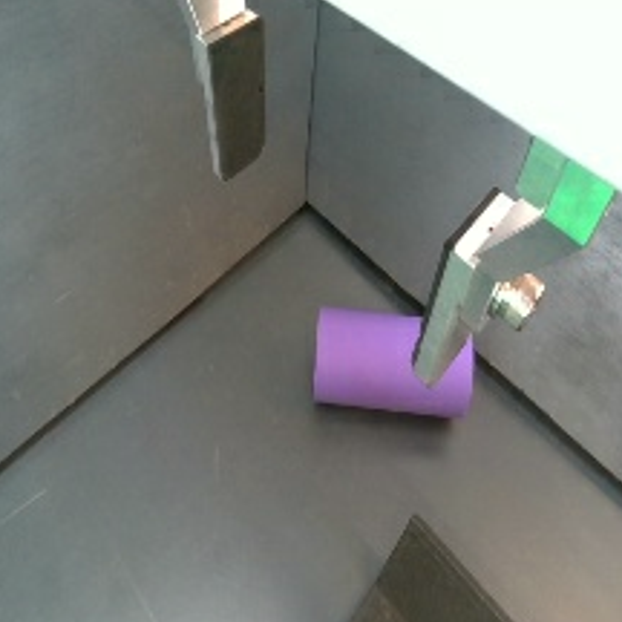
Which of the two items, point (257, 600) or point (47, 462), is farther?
point (47, 462)

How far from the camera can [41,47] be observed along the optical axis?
0.293 metres

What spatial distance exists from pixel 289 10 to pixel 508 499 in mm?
339

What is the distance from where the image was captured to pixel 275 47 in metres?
0.389

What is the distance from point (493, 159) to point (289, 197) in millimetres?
166

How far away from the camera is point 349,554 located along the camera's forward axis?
0.271m

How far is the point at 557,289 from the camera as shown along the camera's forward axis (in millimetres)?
313

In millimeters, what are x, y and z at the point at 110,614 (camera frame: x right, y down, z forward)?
(-116, 132, 250)

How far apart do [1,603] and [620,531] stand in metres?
0.378

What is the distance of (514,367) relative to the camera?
32.2 centimetres

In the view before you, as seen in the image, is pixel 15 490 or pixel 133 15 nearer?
pixel 15 490

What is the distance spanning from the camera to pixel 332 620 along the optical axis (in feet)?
0.830

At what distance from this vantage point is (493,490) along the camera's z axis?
0.965 feet

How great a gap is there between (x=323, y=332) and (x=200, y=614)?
0.478 ft

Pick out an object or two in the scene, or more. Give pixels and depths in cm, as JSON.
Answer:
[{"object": "green board", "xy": [562, 194], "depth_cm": 9.2}]

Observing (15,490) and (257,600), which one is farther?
(15,490)

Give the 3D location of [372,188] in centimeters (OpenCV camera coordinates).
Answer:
(5.1, -7.6, 38.0)

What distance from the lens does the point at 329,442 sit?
30.7cm
